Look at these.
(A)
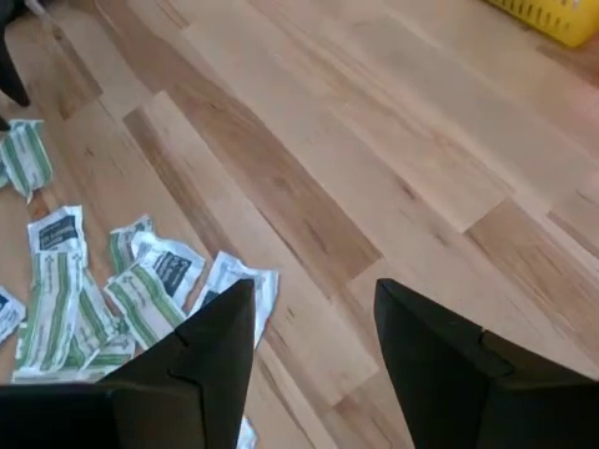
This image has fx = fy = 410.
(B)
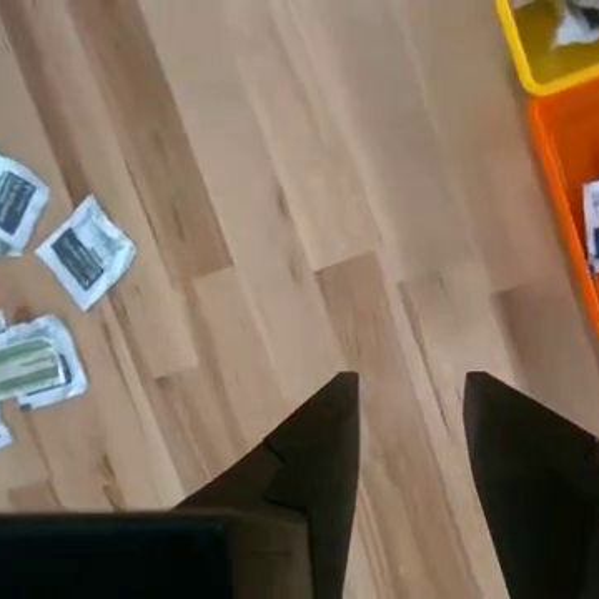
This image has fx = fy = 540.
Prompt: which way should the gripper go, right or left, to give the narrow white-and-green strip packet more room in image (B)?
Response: Right.

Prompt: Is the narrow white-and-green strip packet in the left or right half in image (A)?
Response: Left.

